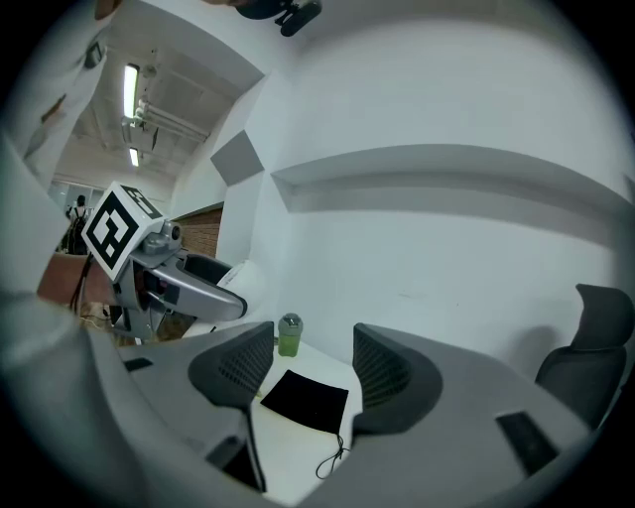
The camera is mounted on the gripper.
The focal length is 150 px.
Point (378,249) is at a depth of 51.0 centimeters.
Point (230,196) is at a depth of 77.2 centimeters.
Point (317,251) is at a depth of 64.6 centimeters.
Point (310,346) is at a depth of 55.3 centimeters.
